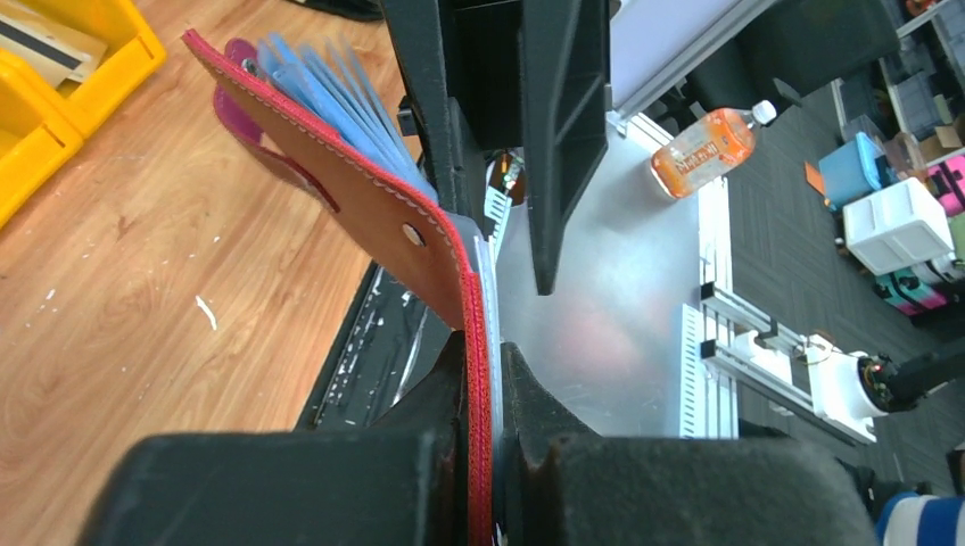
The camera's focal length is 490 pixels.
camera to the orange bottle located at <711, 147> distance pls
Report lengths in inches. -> 30.5
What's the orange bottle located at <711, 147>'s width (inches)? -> 3.7
